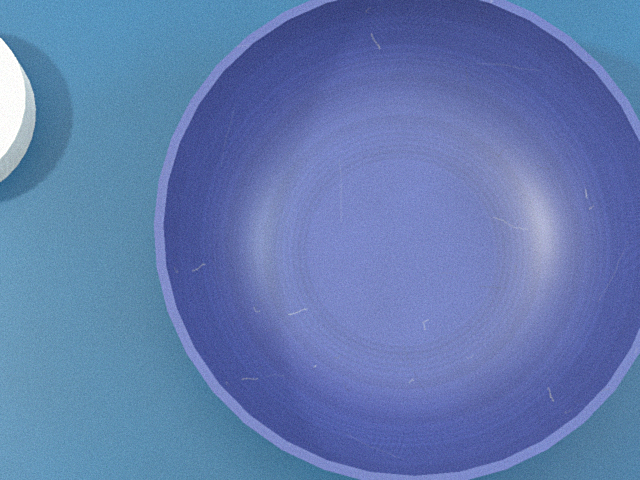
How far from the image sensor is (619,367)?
42.8cm

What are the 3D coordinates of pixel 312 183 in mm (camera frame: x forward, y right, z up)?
(486, -3, 20)

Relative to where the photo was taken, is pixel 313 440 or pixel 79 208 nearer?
pixel 313 440

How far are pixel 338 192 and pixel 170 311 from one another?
3.40 inches

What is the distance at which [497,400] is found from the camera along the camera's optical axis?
0.46 m

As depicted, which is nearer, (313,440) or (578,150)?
(313,440)

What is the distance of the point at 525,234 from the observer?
0.48 metres

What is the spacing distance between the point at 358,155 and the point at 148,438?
0.402 ft

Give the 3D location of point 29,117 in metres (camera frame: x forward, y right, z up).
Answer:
(0.485, -0.102, 0.043)

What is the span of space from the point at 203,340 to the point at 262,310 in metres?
0.04

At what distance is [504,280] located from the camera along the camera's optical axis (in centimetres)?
48.0

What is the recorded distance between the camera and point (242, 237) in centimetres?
47.5

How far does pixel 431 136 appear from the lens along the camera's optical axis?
1.605 feet

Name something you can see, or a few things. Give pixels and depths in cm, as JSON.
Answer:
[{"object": "bowl", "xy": [405, 235], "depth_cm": 48.4}]

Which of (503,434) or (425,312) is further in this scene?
(425,312)

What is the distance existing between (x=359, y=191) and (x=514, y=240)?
0.186ft

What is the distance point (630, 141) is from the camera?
1.469 ft

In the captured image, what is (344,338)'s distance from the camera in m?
0.48
